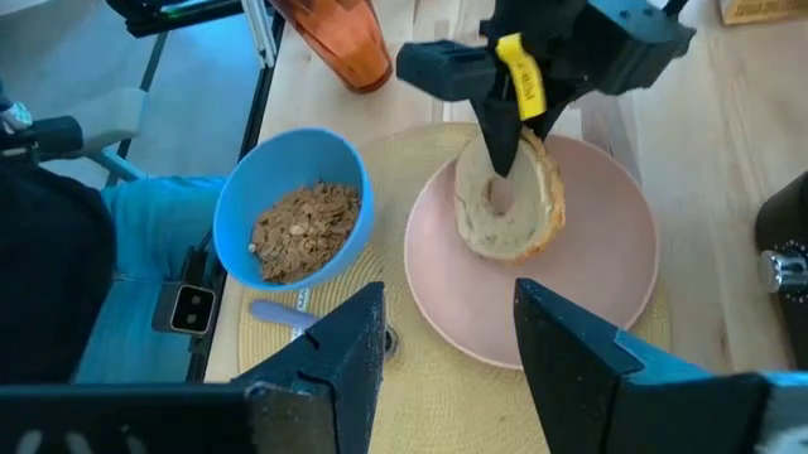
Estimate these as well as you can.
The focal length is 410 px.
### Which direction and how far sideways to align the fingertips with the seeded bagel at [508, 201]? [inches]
right by 2.6 inches

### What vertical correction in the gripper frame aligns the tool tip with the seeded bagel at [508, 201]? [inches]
down by 1.5 inches

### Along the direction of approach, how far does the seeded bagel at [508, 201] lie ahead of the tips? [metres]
0.218 metres

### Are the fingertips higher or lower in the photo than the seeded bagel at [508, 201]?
lower

